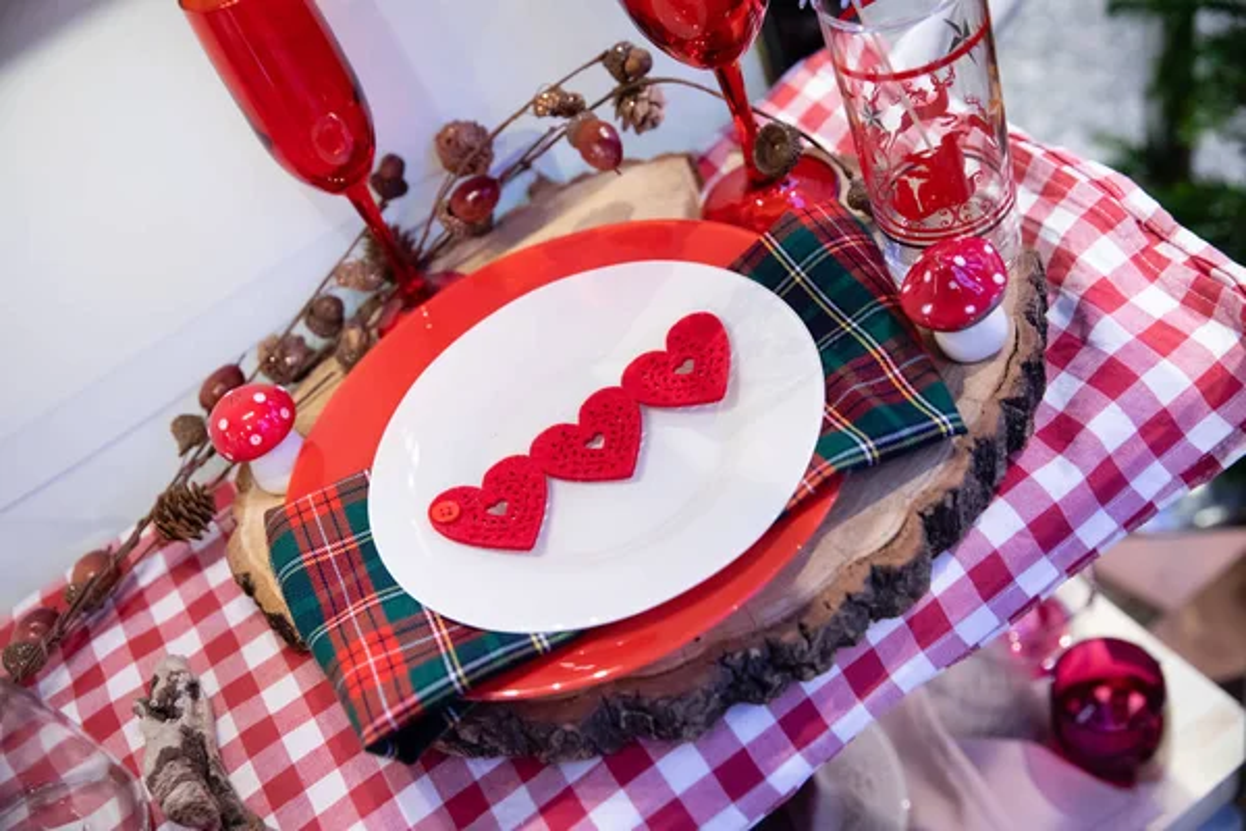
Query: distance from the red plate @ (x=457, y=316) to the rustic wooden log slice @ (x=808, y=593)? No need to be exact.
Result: That's roughly 0.28 meters.
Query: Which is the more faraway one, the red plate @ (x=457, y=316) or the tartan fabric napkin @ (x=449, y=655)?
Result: I'd go with the red plate.
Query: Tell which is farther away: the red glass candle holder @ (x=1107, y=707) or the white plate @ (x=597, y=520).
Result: Farther: the red glass candle holder
